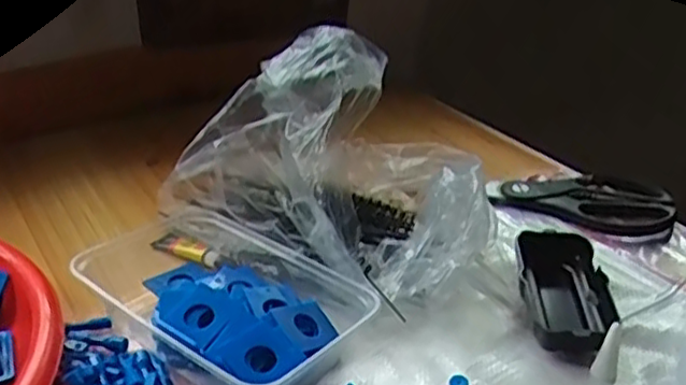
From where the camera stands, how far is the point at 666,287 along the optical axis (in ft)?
1.723

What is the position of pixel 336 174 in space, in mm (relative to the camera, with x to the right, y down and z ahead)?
(-6, -15, 602)

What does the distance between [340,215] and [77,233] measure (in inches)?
8.83

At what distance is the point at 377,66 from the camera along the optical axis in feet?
1.854

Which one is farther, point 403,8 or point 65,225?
point 403,8

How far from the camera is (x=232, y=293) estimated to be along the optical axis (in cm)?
44.7

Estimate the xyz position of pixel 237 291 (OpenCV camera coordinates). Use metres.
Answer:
(-0.066, 0.062, 0.448)

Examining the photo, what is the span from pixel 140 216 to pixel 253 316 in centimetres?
19.5

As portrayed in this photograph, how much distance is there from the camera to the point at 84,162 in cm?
67.6

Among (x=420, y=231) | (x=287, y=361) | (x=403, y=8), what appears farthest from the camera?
(x=403, y=8)

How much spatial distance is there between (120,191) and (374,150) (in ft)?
0.731

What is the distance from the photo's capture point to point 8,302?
0.453 m

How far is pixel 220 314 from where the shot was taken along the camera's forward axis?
42.4 centimetres

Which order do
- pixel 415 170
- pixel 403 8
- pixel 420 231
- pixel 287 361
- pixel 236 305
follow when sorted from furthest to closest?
pixel 403 8
pixel 415 170
pixel 420 231
pixel 236 305
pixel 287 361

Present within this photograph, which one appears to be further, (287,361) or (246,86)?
(246,86)

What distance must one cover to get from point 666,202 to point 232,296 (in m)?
0.388

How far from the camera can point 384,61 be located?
57.2 centimetres

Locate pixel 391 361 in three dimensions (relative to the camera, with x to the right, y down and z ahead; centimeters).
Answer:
(3.0, 10.4, 44.1)

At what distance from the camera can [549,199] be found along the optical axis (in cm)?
62.5

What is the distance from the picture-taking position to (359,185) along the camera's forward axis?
23.26 inches

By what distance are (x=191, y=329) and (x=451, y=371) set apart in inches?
6.08

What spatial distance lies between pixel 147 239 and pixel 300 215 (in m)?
0.135
